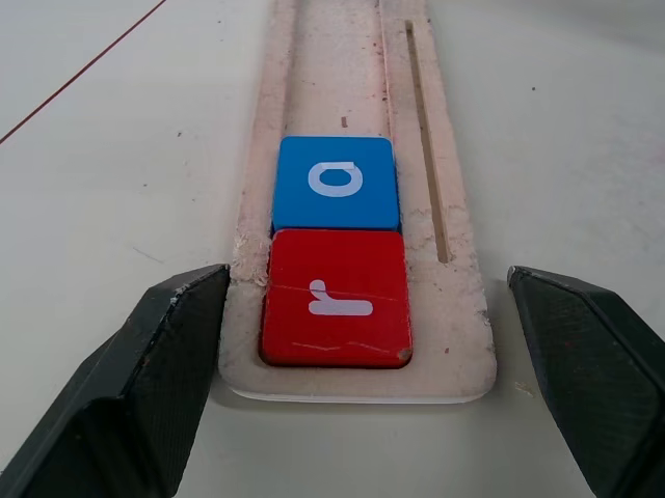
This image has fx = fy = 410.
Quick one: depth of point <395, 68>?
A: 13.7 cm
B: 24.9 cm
A
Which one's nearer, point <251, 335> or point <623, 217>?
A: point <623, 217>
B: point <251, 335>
B
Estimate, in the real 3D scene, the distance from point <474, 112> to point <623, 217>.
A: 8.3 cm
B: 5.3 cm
B
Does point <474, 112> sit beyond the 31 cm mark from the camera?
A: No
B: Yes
A
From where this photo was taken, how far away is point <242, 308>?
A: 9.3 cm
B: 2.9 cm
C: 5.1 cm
A
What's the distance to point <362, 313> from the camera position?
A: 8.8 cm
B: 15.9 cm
A
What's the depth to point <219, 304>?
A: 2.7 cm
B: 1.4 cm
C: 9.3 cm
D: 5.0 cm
C
